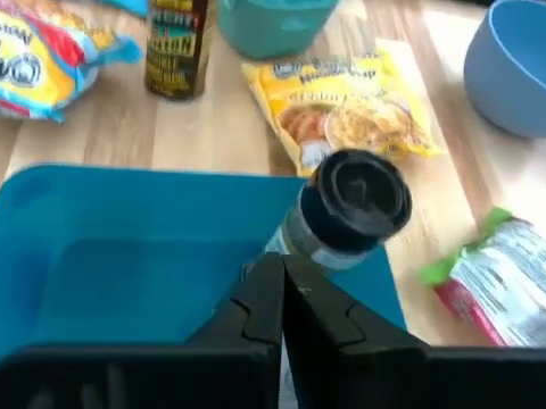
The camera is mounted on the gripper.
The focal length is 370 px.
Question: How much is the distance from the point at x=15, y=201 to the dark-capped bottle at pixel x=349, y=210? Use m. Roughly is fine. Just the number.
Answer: 0.15

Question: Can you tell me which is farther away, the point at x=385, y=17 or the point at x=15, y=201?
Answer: point at x=385, y=17

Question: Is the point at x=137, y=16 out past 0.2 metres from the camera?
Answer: Yep

